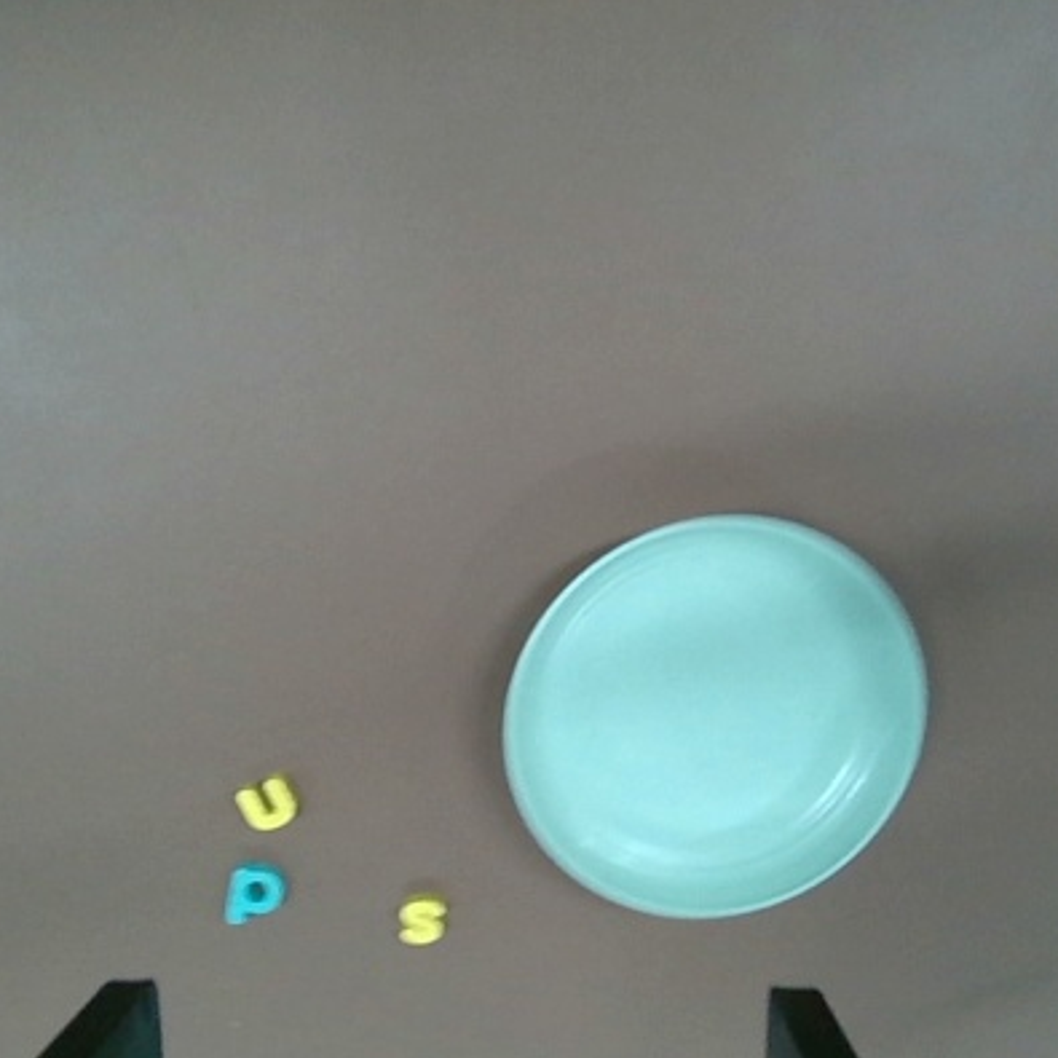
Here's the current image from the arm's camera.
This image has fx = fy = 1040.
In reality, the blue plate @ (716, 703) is 20 cm wide.
